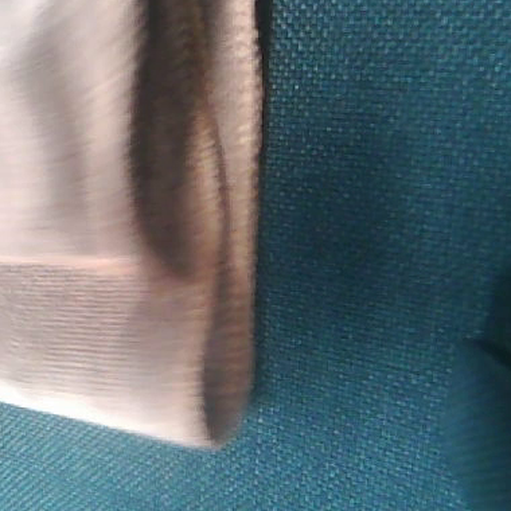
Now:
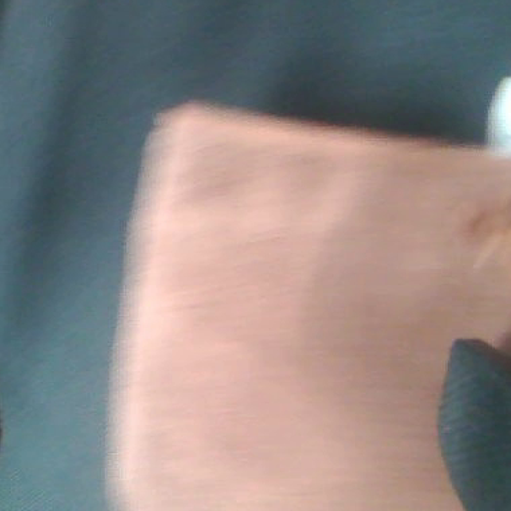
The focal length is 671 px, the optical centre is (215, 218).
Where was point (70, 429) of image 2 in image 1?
out of view
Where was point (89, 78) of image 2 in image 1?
out of view
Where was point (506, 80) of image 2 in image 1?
out of view
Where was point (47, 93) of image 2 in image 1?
out of view
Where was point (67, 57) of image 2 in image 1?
out of view
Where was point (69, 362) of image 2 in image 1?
out of view
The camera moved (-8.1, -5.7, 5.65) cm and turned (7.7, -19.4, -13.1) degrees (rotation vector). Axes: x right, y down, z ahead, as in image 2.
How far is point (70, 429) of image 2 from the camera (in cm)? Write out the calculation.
In image 1: out of view, so can't triangulate
Depth by eye ~ 25.3 cm
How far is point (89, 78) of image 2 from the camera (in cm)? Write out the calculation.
In image 1: out of view, so can't triangulate
Depth by eye ~ 25.4 cm
